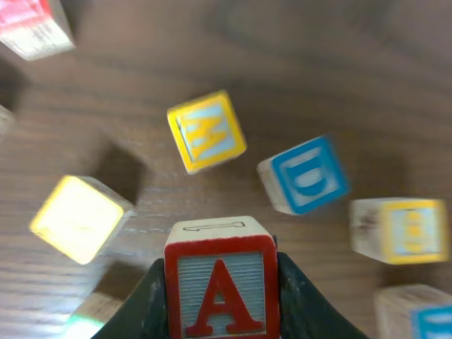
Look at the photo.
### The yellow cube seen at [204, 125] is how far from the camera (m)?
0.147

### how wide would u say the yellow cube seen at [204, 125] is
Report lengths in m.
0.030

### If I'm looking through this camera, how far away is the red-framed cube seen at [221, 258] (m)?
0.083

